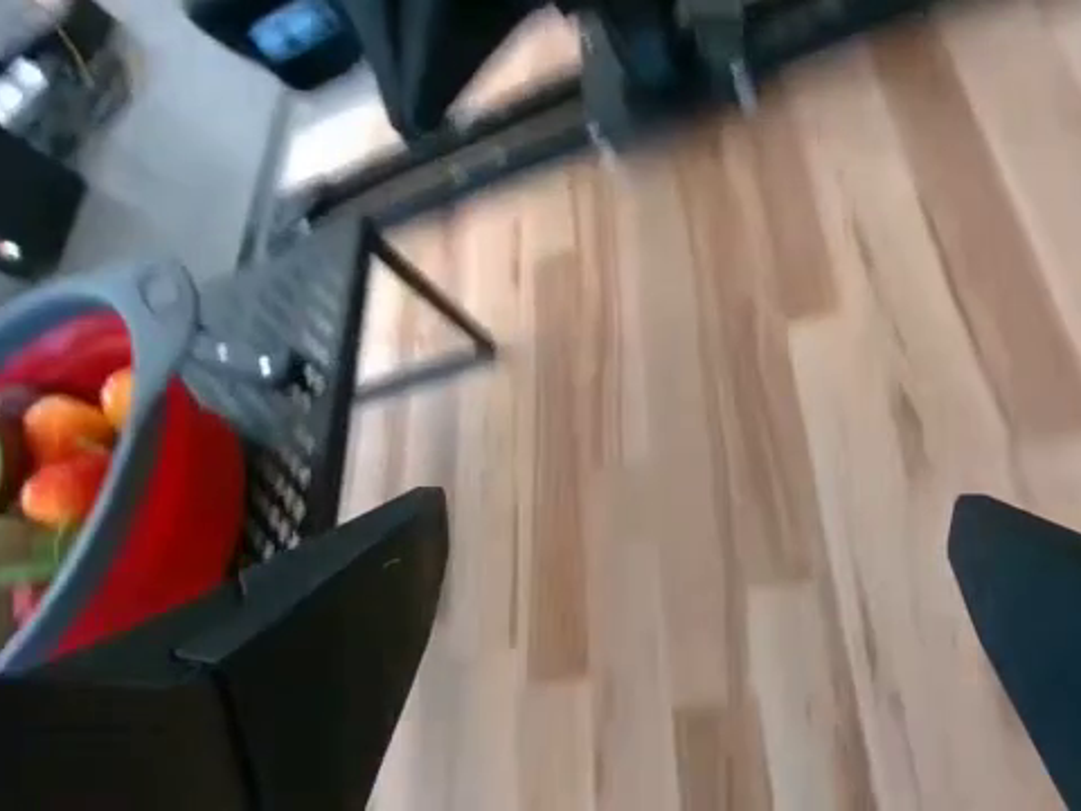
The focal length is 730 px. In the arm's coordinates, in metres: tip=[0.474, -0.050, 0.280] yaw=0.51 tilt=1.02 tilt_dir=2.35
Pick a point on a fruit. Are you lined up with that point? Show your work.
Fruit: at (66, 426)
Going straight down, the gripper lands at: (912, 779)
Offset right in the image ≈ -0.282 m
Offset up in the image ≈ 0.118 m
Image right, in the arm's axes = (cos(yaw), sin(yaw)) = (cos(0.51), sin(0.51)) = (0.873, 0.488)
Image up, in the arm's axes = (-sin(yaw), cos(yaw)) = (-0.488, 0.873)
Move = offset right × image right + offset up × image up = -0.282 × (0.873, 0.488) + 0.118 × (-0.488, 0.873) = (-0.304, -0.035) m
Goal = tip + move = (0.474, -0.050) + (-0.304, -0.035) = (0.170, -0.085) m
Length of the move = √((-0.304)² + (-0.035)²) = 0.306 m
Lined up (within 0.02 m)? 0.306 ≥ 0.02, so no
